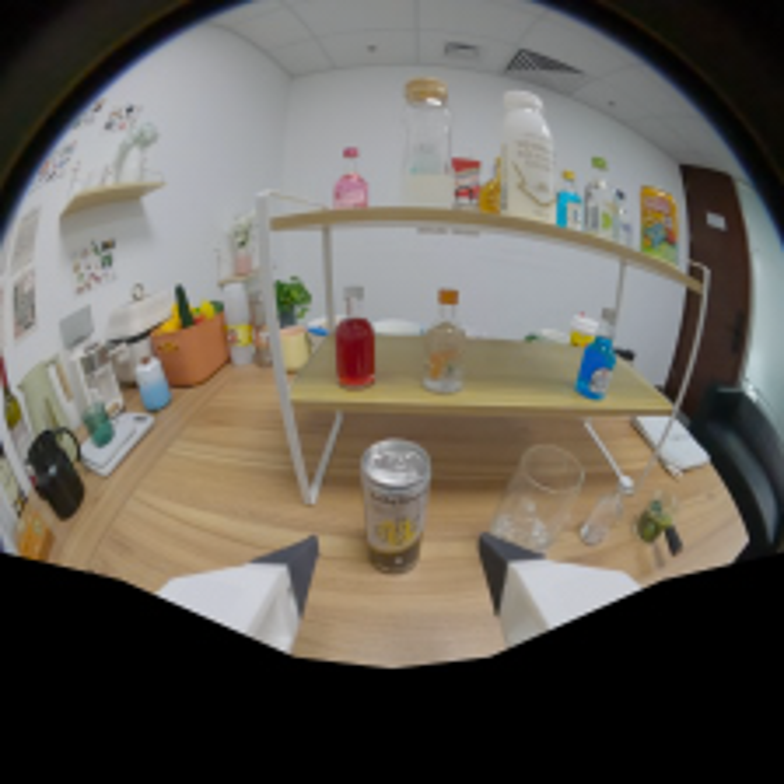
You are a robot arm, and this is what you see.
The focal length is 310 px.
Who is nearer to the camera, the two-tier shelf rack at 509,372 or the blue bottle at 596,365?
the blue bottle
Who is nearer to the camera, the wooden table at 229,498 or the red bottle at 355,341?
the red bottle
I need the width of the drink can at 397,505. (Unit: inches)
The drink can at 397,505: about 1.8 in.
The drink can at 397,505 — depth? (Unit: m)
It's 0.217 m away.
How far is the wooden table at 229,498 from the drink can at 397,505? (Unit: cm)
approx 27.7 cm
